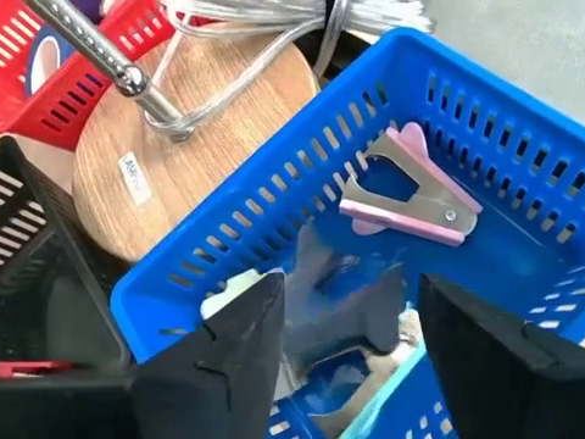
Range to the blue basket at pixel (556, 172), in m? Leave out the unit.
0.125
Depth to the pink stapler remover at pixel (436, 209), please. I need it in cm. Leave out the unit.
15.7
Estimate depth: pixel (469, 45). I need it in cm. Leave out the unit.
19.7
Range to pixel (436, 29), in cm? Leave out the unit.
20.7
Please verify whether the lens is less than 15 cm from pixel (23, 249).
no
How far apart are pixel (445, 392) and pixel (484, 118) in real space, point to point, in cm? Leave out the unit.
9.7
